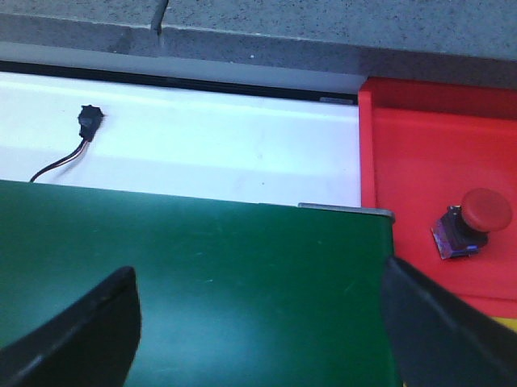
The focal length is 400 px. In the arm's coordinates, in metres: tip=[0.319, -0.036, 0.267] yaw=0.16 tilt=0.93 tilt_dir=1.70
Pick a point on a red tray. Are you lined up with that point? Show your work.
Red tray: pixel (439, 141)
Going straight down, the gripper lands at: (258, 377)
Error right in the picture ≈ 0.202 m
Error up in the picture ≈ 0.240 m
Picture right, in the arm's axes = (cos(yaw), sin(yaw)) = (cos(0.16), sin(0.16)) = (0.987, 0.159)
Picture up, in the arm's axes = (-sin(yaw), cos(yaw)) = (-0.159, 0.987)
Move = error right · picture right + error up · picture up = 0.202 · (0.987, 0.159) + 0.240 · (-0.159, 0.987) = (0.161, 0.269) m
Target = tip + move = (0.319, -0.036) + (0.161, 0.269) = (0.480, 0.233) m
Distance to move = √(0.161² + 0.269²) = 0.313 m
Lined up (within 0.02 m)? 0.313 ≥ 0.02, so no
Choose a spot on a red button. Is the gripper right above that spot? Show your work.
Red button: pixel (485, 209)
Going straight down, the gripper lands at: (258, 377)
Error right in the picture ≈ 0.180 m
Error up in the picture ≈ 0.116 m
Picture right, in the arm's axes = (cos(yaw), sin(yaw)) = (cos(0.16), sin(0.16)) = (0.987, 0.159)
Picture up, in the arm's axes = (-sin(yaw), cos(yaw)) = (-0.159, 0.987)
Move = error right · picture right + error up · picture up = 0.180 · (0.987, 0.159) + 0.116 · (-0.159, 0.987) = (0.159, 0.143) m
Target = tip + move = (0.319, -0.036) + (0.159, 0.143) = (0.478, 0.107) m
Distance to move = √(0.159² + 0.143²) = 0.214 m
Lined up (within 0.02 m)? 0.214 ≥ 0.02, so no
